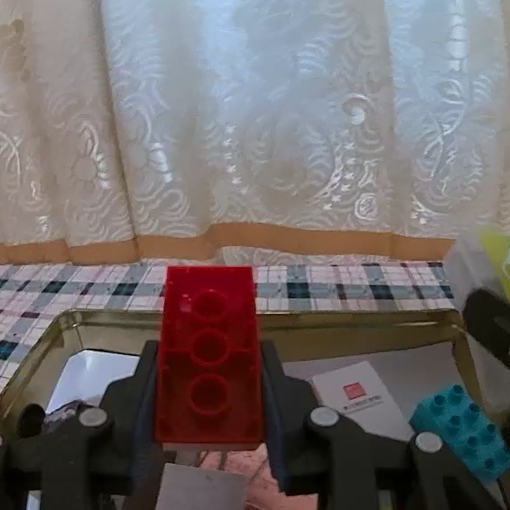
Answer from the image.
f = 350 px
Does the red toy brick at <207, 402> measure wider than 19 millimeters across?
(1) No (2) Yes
2
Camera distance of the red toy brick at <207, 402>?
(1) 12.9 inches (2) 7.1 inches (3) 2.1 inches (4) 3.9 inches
4
